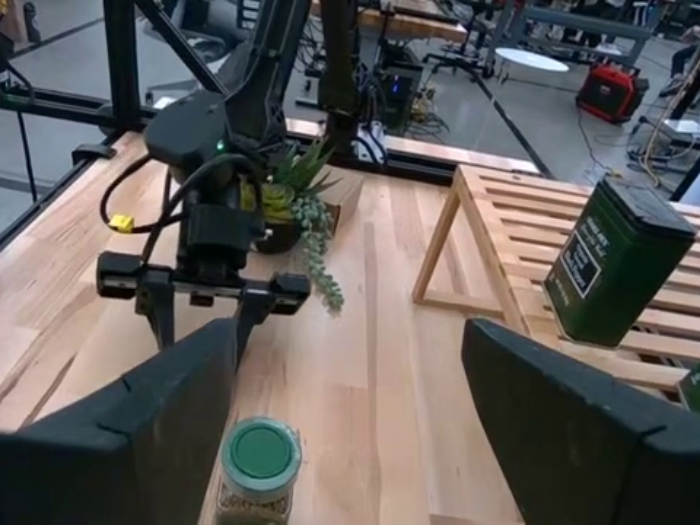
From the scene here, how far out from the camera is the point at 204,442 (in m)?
0.081

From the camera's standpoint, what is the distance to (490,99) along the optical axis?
373.9cm

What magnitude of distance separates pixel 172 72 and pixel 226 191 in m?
2.615

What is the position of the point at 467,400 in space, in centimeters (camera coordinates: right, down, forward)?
(10.8, 12.8, 44.9)

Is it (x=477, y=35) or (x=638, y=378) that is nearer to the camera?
(x=638, y=378)

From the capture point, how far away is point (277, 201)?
1.718ft

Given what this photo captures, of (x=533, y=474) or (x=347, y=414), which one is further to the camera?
(x=347, y=414)

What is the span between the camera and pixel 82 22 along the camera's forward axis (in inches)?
129.66

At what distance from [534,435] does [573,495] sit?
1.1 centimetres

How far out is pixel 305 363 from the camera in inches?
17.42

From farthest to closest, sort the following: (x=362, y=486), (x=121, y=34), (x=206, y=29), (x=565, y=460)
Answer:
(x=206, y=29) > (x=121, y=34) > (x=362, y=486) > (x=565, y=460)

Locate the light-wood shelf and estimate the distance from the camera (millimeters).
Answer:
(500,232), 376 millimeters

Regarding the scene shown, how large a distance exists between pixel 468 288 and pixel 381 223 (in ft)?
0.513

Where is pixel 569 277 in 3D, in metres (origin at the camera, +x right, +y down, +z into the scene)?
(0.132, 0.009, 0.299)

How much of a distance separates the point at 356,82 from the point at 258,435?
21.80 inches

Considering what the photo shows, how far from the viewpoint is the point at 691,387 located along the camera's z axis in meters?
0.269

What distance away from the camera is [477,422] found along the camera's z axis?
1.408 feet

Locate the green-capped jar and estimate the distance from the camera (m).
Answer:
(258,467), 0.247 m

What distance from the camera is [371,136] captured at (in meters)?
0.833
